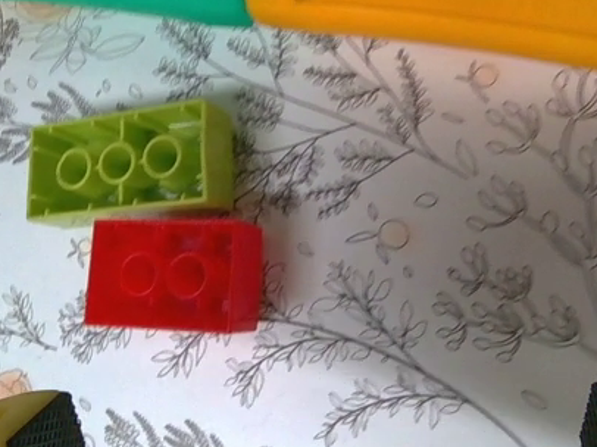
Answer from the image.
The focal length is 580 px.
If a marble started at the red lego at (165, 275) and rolled straight toward the right edge of the photo, would it cross the photo's centre line?
Yes.

Compared with the red lego at (165, 275), does the green brick at (152, 159) have more room between it and the photo's top edge?
No.

